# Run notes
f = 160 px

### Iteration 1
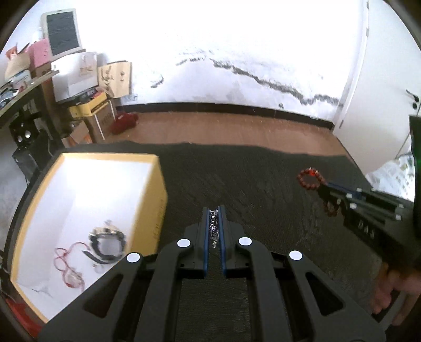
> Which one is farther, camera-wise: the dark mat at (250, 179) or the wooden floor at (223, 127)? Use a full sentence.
Comparing the dark mat at (250, 179) with the wooden floor at (223, 127), the object at greater depth is the wooden floor.
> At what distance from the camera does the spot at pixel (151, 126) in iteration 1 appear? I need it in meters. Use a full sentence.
The camera is separated from the spot at pixel (151, 126) in iteration 1 by 1.32 m.

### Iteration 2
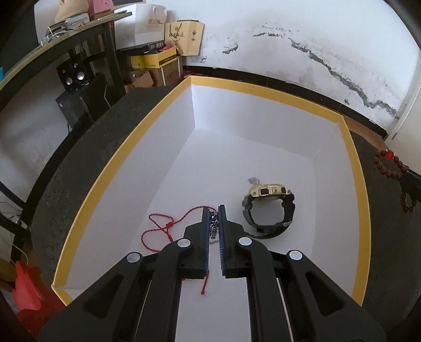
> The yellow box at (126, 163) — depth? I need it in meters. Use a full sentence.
The yellow box at (126, 163) is at a depth of 0.14 m.
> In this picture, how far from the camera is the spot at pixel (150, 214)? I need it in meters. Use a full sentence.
The spot at pixel (150, 214) has a depth from the camera of 0.20 m.
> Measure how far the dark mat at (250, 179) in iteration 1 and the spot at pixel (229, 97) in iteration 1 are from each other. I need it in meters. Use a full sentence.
A string stretched from the dark mat at (250, 179) in iteration 1 to the spot at pixel (229, 97) in iteration 1 would measure 1.27 m.
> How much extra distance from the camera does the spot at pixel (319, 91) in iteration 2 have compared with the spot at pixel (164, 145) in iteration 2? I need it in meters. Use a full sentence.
Relative to the camera, the spot at pixel (319, 91) in iteration 2 is deeper than the spot at pixel (164, 145) in iteration 2 by 0.93 m.
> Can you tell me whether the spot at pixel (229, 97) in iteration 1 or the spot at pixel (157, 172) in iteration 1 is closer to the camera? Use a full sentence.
Between the spot at pixel (229, 97) in iteration 1 and the spot at pixel (157, 172) in iteration 1, the lens is nearest to the spot at pixel (157, 172) in iteration 1.
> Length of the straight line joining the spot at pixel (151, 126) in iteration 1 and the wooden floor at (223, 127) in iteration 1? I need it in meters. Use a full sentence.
The segment joining the spot at pixel (151, 126) in iteration 1 and the wooden floor at (223, 127) in iteration 1 has a length of 0.63 m.
